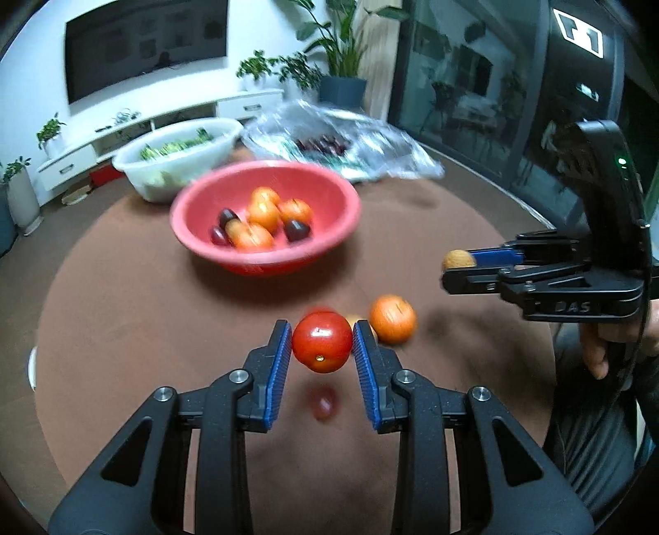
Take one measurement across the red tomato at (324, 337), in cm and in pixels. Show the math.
Actual span ~ 3.1 cm
Endpoints: (309, 369), (337, 312)
Apparent span = sqrt((337 - 309)**2 + (369 - 312)**2) = 64 px
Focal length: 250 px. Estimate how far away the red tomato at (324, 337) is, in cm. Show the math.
Distance from the camera = focal length * actual span / apparent span = 250 * 3.1 / 64 = 12.1 cm
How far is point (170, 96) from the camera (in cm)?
142.0
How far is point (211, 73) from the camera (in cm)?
147.6
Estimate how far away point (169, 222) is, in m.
0.308
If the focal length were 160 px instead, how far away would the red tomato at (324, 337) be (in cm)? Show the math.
Distance from the camera = focal length * actual span / apparent span = 160 * 3.1 / 64 = 7.8 cm
